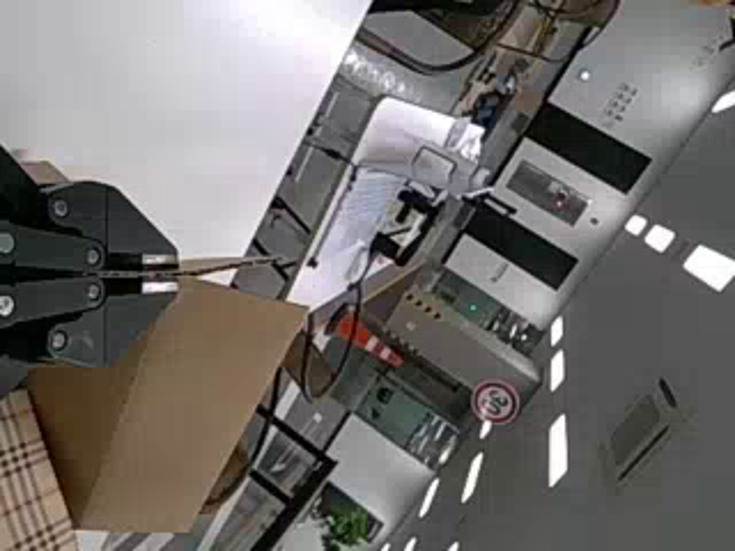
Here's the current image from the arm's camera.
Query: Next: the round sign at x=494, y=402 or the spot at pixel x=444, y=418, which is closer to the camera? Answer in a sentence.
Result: Of the round sign at x=494, y=402 and the spot at pixel x=444, y=418, the lower depth value goes to the round sign at x=494, y=402.
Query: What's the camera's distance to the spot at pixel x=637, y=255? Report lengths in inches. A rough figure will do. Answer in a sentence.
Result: The camera sees the spot at pixel x=637, y=255 at a depth of 287 inches.
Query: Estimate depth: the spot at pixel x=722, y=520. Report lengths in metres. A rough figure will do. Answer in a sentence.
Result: From where the picture was taken, the spot at pixel x=722, y=520 is about 2.51 metres away.
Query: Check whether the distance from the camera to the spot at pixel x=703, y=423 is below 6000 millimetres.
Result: yes
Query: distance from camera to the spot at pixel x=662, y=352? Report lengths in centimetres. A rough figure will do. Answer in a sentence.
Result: The z-distance from the camera to the spot at pixel x=662, y=352 is 443 centimetres.
